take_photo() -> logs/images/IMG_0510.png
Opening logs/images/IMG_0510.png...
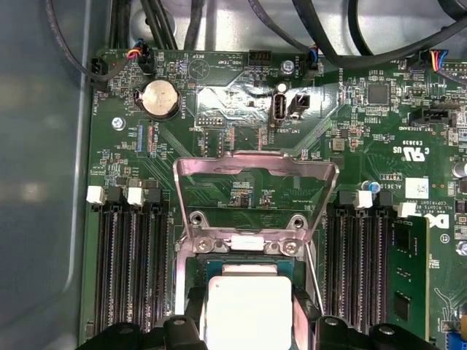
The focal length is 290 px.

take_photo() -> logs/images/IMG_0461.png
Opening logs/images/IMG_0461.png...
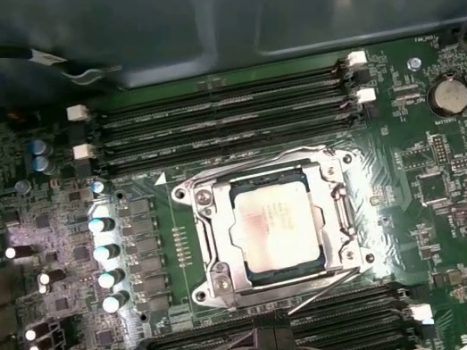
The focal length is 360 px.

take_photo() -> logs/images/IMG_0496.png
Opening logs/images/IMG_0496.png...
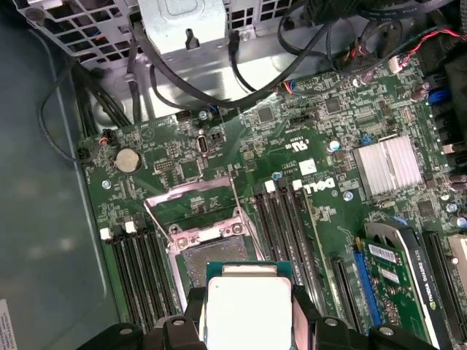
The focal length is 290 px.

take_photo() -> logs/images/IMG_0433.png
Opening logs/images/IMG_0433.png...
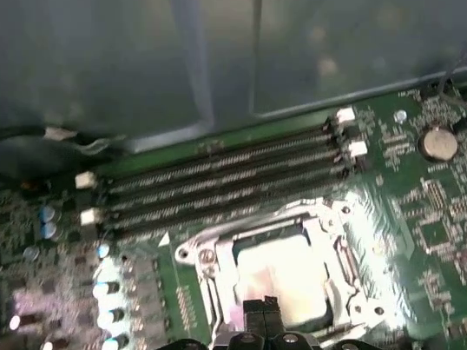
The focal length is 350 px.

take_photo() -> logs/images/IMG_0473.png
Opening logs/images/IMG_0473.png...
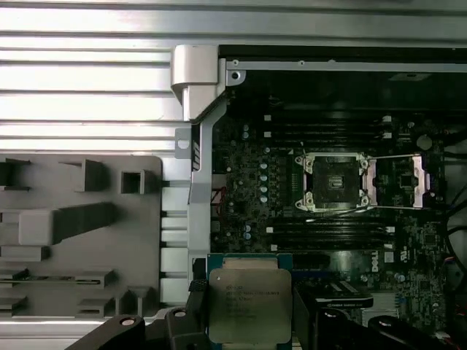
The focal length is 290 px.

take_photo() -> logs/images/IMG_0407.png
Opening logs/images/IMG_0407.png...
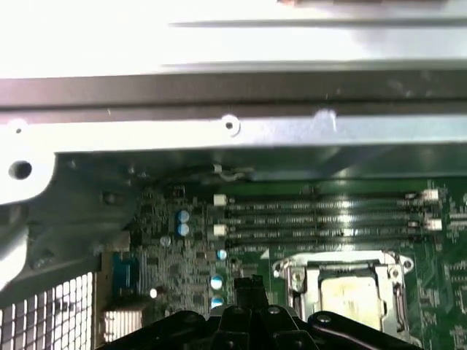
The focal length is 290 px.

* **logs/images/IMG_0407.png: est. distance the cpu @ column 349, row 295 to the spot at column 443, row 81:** 7 in
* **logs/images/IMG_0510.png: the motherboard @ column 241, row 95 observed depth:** 6 in
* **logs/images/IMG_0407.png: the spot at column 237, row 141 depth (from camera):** 3 in
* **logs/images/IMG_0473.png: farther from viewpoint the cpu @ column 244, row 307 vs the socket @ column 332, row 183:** the socket
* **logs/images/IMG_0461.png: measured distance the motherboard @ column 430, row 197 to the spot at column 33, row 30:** 8 in
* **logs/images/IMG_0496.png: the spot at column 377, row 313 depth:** 9 in
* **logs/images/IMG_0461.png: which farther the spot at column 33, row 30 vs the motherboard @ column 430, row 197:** the motherboard @ column 430, row 197
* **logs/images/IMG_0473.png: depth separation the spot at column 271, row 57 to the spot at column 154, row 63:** 7 in
